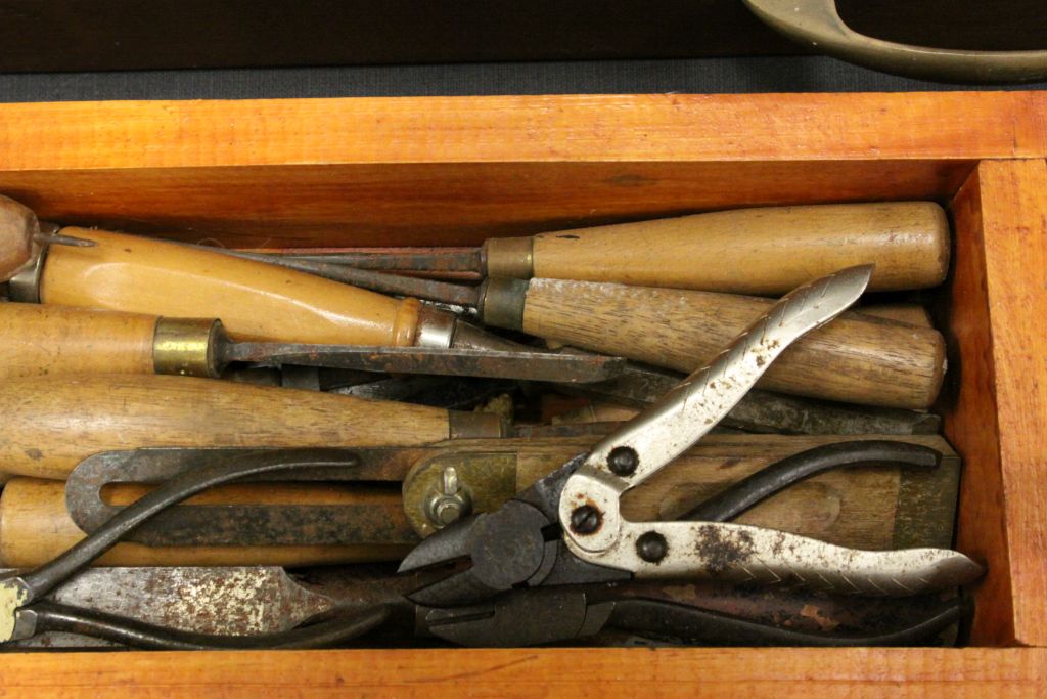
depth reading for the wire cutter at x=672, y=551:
0.409 m
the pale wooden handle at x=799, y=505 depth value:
0.427 m
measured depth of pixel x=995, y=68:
0.439 m
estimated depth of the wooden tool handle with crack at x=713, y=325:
0.438 m
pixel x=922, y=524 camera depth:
0.429 m
